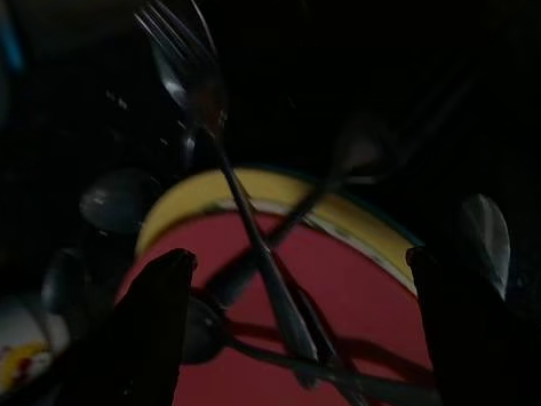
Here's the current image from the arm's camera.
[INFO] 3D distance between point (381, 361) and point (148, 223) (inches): 5.7
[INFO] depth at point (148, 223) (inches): 10.0
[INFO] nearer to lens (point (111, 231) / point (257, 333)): point (257, 333)
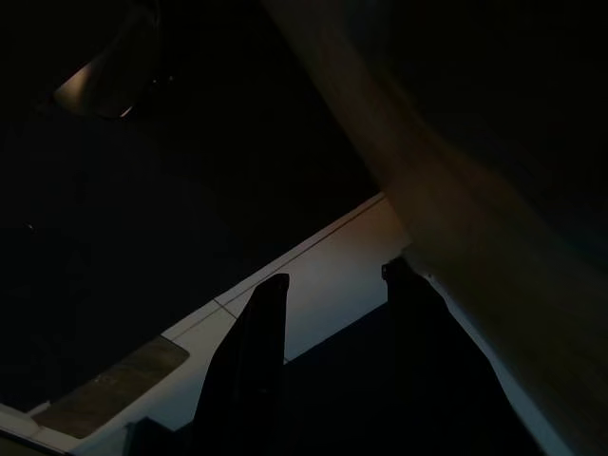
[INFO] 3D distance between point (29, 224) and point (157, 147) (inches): 10.4
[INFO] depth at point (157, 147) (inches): 24.2
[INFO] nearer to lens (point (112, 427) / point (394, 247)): point (394, 247)
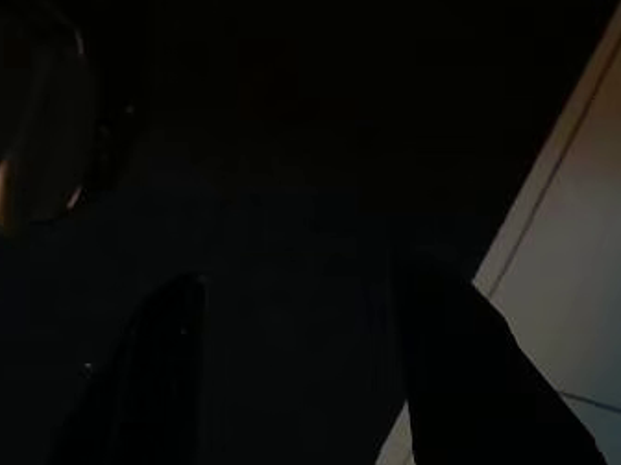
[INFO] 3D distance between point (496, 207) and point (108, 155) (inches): 14.2
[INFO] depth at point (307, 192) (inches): 26.9
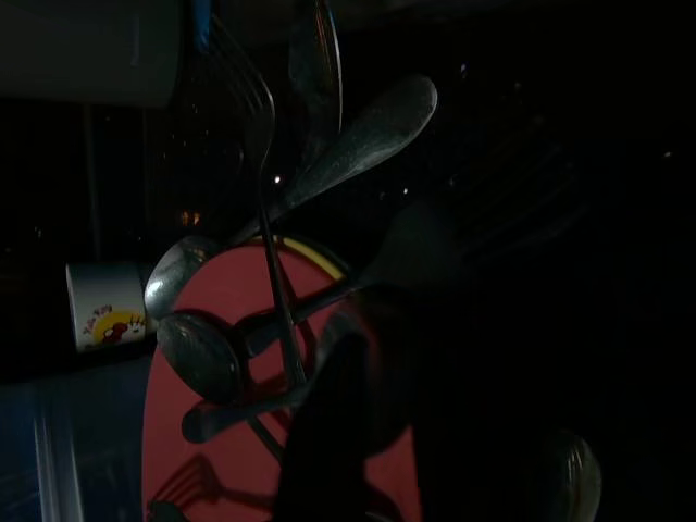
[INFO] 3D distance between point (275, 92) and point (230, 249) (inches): 3.4
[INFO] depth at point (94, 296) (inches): 15.3
